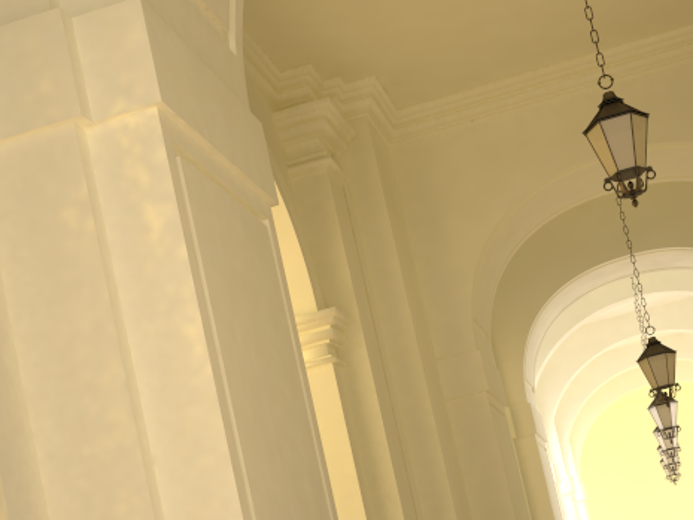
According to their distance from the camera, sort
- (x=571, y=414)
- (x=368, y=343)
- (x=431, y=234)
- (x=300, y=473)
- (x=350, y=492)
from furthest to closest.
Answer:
1. (x=571, y=414)
2. (x=431, y=234)
3. (x=368, y=343)
4. (x=350, y=492)
5. (x=300, y=473)

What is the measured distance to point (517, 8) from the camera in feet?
40.1

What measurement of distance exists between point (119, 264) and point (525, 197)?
901cm

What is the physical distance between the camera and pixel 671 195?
698 inches

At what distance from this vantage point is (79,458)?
4885 millimetres

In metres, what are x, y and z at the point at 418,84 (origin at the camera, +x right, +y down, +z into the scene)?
(0.72, -1.70, 13.38)

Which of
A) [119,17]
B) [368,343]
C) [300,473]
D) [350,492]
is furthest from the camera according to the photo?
[368,343]

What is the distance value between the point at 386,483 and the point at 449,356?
2274 millimetres

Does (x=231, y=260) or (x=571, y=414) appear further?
(x=571, y=414)

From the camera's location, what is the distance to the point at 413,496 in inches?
471

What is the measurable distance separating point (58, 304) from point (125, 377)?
0.39 meters

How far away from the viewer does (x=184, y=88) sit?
5.53m

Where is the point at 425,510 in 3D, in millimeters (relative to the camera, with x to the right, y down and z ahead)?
(735, 2343, 12121)

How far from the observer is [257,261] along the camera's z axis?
600cm

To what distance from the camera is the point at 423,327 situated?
43.3ft

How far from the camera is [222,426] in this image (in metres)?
4.88

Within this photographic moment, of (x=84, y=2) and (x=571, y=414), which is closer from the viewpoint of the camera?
(x=84, y=2)

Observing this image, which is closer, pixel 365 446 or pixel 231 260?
pixel 231 260

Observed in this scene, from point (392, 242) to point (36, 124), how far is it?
7.78 metres

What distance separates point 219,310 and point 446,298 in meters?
8.45

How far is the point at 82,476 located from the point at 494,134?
375 inches

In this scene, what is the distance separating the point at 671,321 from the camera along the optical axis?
26.3m

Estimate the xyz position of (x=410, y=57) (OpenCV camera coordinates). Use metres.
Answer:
(0.61, -1.86, 12.75)
